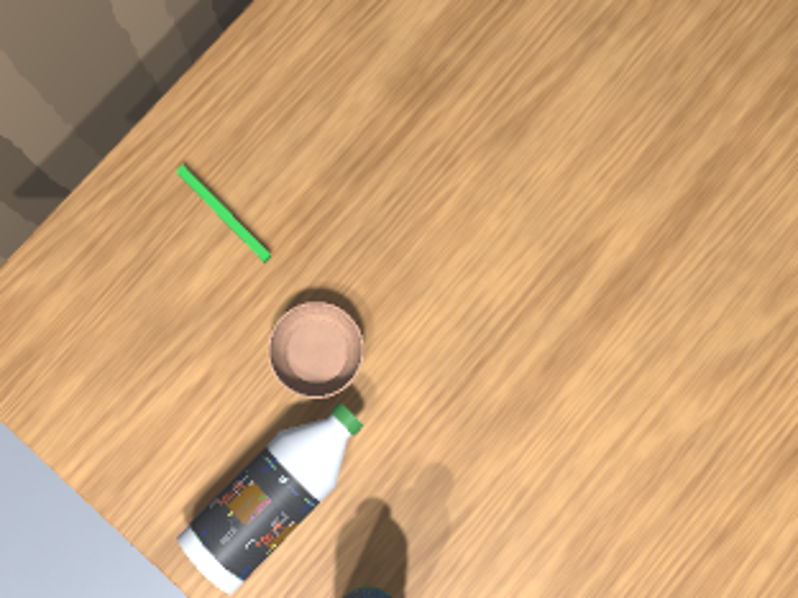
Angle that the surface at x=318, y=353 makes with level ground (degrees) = 0
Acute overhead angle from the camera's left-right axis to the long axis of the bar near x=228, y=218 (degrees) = 45
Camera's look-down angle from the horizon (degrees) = 82
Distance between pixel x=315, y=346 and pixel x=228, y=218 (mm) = 146
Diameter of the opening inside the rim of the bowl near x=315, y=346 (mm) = 83
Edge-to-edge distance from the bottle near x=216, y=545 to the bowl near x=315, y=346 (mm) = 8
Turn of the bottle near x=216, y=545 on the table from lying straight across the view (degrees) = 46
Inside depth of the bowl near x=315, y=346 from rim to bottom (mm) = 27
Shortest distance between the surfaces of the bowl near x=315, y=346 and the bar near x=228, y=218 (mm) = 58
